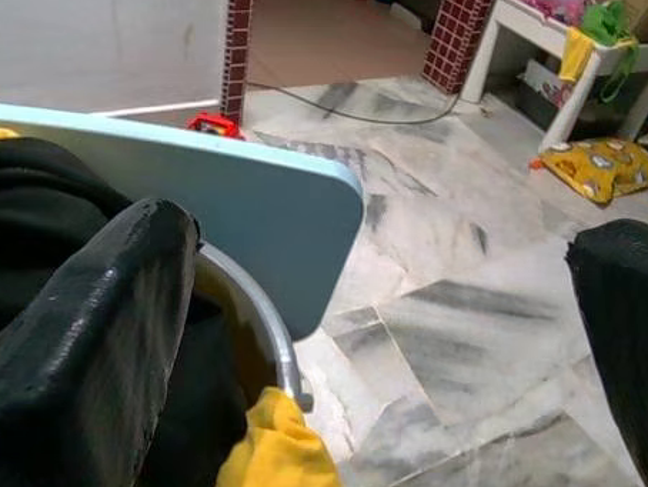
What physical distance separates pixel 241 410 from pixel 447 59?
1791 mm

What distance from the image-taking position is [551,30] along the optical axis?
1610mm

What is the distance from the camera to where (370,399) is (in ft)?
3.33

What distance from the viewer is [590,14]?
60.54 inches

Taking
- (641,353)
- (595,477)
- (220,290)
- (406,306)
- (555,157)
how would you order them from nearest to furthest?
1. (641,353)
2. (220,290)
3. (595,477)
4. (406,306)
5. (555,157)

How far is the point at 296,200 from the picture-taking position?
458 mm

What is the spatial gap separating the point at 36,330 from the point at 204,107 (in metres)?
1.52

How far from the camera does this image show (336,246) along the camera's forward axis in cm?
47.5

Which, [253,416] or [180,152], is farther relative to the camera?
[180,152]

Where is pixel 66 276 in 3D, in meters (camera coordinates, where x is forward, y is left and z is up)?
(0.071, 0.031, -0.004)

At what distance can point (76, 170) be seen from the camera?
0.34m

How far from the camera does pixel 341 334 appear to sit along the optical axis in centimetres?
110.9

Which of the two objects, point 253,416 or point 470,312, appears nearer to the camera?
point 253,416

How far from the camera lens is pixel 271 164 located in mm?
444

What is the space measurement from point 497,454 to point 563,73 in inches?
43.25

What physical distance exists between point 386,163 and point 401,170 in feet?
0.15

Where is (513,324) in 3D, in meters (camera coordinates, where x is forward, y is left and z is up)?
(1.192, -0.388, -0.167)

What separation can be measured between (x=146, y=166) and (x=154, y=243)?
381 mm

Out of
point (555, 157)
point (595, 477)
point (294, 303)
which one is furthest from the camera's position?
point (555, 157)

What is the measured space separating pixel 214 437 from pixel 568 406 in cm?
94.6

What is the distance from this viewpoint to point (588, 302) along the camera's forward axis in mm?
94

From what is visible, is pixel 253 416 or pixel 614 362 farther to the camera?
pixel 253 416

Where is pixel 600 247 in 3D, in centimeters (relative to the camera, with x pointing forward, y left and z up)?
(9.0, -4.3, -0.1)
